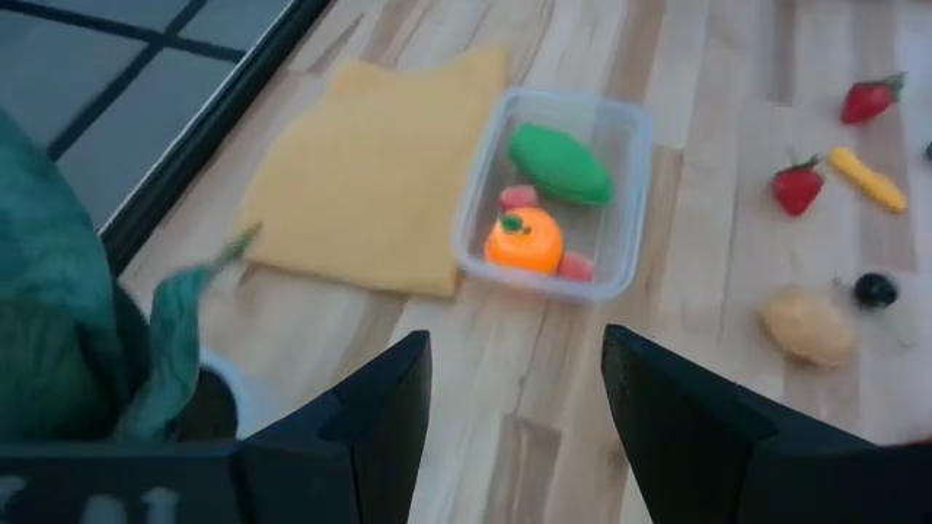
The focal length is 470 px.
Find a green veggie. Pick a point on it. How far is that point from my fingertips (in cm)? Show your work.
Where the fingertips would meet: at (514, 349), depth ≈ 11.0 cm
Green veggie: at (564, 169), depth ≈ 35.4 cm
Forward = object depth - fingertip depth = 35.4 - 11.0 = 24.4 cm
Right of the fingertips ≈ 6.0 cm
Down from the fingertips ≈ -9.2 cm
Distance = sqrt(forward^2 + right^2 + down^2) = sqrt(24.4^2 + 6.0^2 + (-9.2)^2) = 26.8 cm
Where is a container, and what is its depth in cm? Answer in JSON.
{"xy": [606, 122], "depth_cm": 38.1}
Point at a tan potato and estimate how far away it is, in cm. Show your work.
Pixel: (807, 326)
Edge pixels: (786, 351), (831, 306)
Apparent size = sqrt((831 - 786)^2 + (351 - 306)^2) = 64 px
Real size ≈ 4.0 cm
Distance = focal length * real size / apparent size = 470 * 4.0 / 64 = 29.4 cm
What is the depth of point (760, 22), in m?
0.487
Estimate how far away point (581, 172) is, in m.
0.353
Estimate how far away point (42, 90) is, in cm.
177.0
